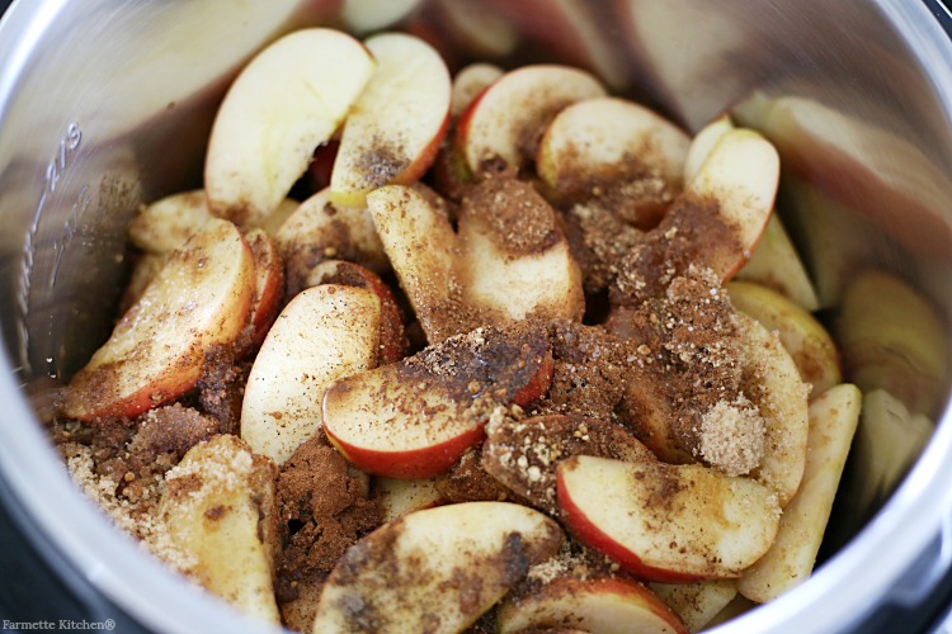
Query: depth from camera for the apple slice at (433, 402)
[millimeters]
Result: 362 mm
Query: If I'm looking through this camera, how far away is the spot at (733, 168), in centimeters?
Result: 41.4 cm
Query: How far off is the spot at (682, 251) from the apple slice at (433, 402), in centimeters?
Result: 9.5 cm
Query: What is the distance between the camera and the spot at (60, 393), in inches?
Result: 15.1 in
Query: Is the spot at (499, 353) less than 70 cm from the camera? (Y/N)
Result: Y
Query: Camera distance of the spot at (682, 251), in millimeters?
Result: 402 mm
